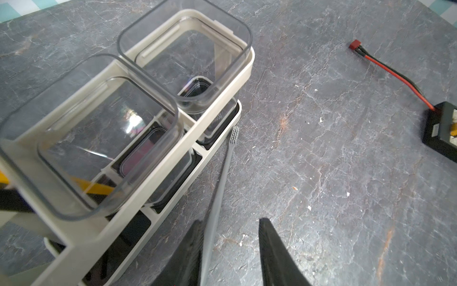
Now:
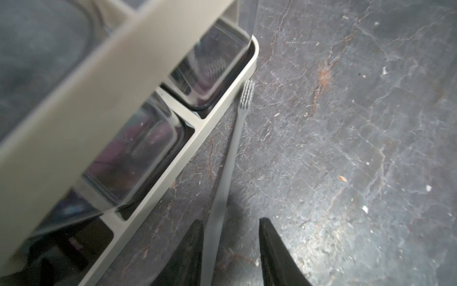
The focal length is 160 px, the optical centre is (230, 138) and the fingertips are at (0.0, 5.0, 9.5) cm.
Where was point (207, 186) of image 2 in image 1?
[208, 193]
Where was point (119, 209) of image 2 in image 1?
[154, 205]
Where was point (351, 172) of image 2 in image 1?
[300, 184]
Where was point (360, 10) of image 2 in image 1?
[305, 81]
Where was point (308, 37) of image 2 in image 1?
[274, 97]
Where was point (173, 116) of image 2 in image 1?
[191, 149]
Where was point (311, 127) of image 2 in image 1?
[275, 155]
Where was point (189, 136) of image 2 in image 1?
[198, 161]
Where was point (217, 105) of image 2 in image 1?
[216, 141]
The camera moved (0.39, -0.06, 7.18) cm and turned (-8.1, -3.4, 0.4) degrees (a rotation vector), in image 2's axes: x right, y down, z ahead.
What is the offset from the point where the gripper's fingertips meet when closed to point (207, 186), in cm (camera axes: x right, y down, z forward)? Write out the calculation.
Same point in image 1: (208, 193)
Lens distortion: small, but non-square pixels can throw off triangulation
Estimated depth ≈ 12.0 cm
Right of the camera ≈ -1.8 cm
Down from the camera ≈ 3.4 cm
Offset = (right, down, depth) - fingertips = (-1.8, 3.4, 12.0) - (0.0, 5.0, 9.5) = (-1.8, -1.6, 2.5) cm
Would the fingertips close on that exact spot? no
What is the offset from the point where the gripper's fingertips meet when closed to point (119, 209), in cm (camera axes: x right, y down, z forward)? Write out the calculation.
Same point in image 1: (154, 205)
Lens distortion: small
Without the rotation = (154, 205) rotated by (8.1, 3.4, -0.4) degrees = (169, 179)
Shift in x = 169 - 119 = 50 px
Pixels from centre = 169 - 230 = -61 px
Depth = (focal length · move right - pixels from centre · move ahead) / shift = (160 · 0.39 - (-61) · 7.18) / 50 = (62.4 - (-437.98)) / 50 = 500.38 / 50 = 10.0 cm
Right of the camera ≈ -7.0 cm
Down from the camera ≈ 4.2 cm
Offset = (right, down, depth) - fingertips = (-7.0, 4.2, 10.0) - (0.0, 5.0, 9.5) = (-7.0, -0.8, 0.5) cm
Would the fingertips close on that exact spot? no
